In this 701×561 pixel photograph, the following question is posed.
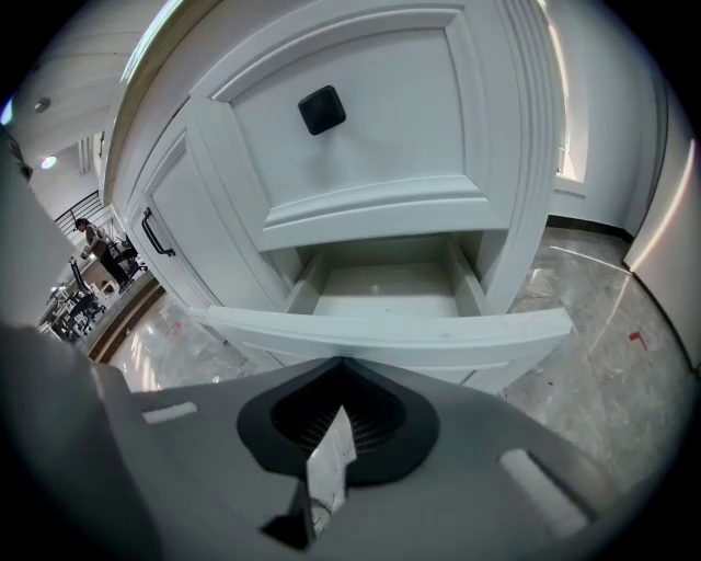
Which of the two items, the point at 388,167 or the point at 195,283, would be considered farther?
the point at 195,283

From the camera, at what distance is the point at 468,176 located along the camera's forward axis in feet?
0.35

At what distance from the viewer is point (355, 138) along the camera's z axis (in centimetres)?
10.9

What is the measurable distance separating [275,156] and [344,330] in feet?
0.54

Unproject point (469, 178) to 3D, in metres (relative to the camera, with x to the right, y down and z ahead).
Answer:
(0.100, -0.083, 0.107)

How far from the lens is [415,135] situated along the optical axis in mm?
98

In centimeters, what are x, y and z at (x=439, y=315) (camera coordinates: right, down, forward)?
(13.6, 5.6, 22.6)

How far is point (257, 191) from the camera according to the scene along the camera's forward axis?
0.497 ft

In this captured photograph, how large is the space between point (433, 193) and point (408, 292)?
18.1cm

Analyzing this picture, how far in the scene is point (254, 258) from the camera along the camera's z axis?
0.22 meters

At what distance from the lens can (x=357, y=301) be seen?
0.29m

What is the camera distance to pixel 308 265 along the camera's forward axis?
11.54 inches

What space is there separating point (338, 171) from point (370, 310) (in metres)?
0.21

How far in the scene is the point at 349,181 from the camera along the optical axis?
135 millimetres

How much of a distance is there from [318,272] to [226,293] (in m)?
0.23

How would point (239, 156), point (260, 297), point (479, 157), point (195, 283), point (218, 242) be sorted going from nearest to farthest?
point (479, 157) → point (239, 156) → point (218, 242) → point (260, 297) → point (195, 283)

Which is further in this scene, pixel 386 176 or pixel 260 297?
pixel 260 297
